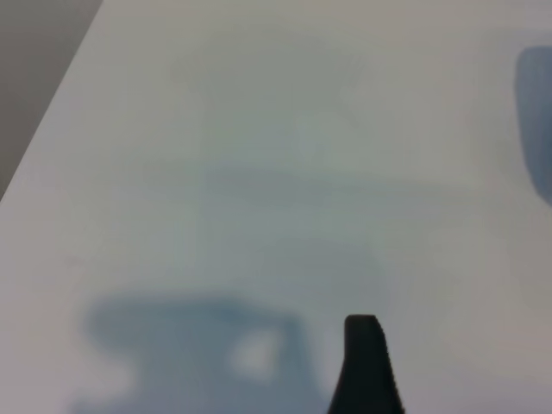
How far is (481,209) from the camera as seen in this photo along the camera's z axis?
36.3cm

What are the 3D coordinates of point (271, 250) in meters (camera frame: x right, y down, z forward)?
(-0.008, 0.042, 0.340)

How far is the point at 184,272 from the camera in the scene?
329mm

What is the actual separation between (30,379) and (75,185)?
0.150 m

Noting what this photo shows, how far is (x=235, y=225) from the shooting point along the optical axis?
35.1 centimetres

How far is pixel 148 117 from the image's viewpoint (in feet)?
1.335

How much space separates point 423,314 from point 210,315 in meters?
0.150

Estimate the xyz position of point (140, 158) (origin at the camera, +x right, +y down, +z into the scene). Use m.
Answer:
(-0.121, -0.032, 0.383)

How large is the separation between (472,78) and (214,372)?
360 mm

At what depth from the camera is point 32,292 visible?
12.56 inches

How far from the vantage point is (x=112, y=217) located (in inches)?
13.86

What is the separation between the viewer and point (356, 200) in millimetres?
366

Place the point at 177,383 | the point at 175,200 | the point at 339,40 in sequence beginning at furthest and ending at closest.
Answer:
1. the point at 339,40
2. the point at 175,200
3. the point at 177,383

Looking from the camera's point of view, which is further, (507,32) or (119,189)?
(507,32)

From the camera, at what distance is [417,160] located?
38.7 cm

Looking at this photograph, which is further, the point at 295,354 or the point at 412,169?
the point at 412,169

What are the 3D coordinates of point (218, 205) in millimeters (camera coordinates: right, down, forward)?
(-51, 8, 360)

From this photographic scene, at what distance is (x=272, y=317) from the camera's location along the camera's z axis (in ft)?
1.028

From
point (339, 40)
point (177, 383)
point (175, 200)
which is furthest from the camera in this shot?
point (339, 40)

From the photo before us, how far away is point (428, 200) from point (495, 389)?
0.473 ft

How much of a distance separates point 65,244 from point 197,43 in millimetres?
240

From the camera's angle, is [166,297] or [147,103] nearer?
[166,297]

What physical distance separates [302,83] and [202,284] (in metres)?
0.219
